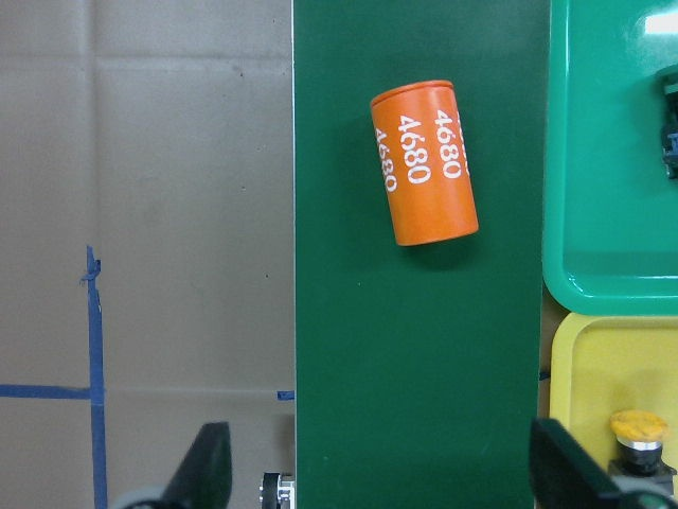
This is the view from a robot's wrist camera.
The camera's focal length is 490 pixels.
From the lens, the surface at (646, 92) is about 34.8 cm away.
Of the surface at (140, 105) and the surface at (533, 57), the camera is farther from the surface at (140, 105).
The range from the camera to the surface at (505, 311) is 29.3 cm.
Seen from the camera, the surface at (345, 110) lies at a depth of 28.3 cm.
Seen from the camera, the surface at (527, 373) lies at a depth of 29.6 cm.
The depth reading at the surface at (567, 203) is 35.5 cm.
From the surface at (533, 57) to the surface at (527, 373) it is 18.6 cm.
